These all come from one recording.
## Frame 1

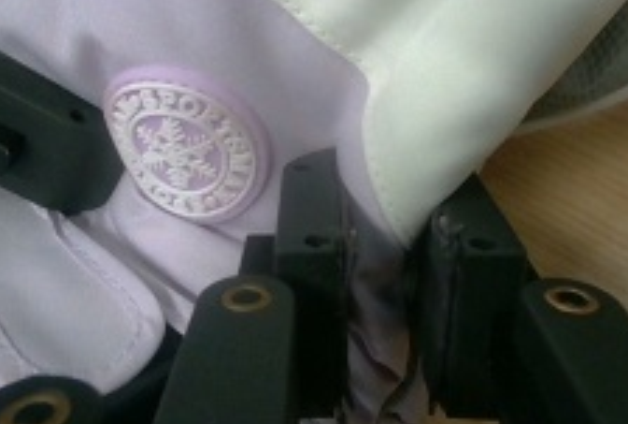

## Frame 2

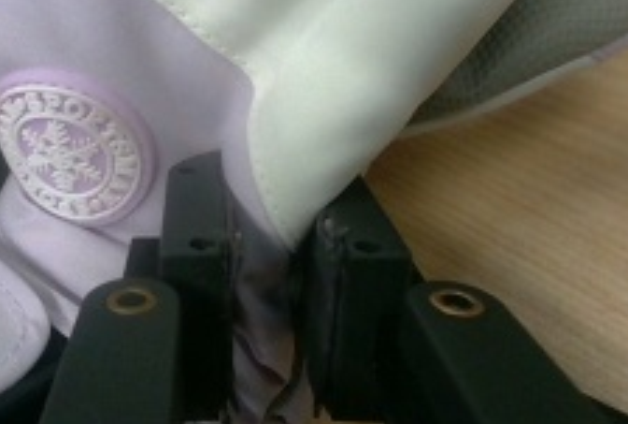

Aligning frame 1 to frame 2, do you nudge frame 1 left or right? left
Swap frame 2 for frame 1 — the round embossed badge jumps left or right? right
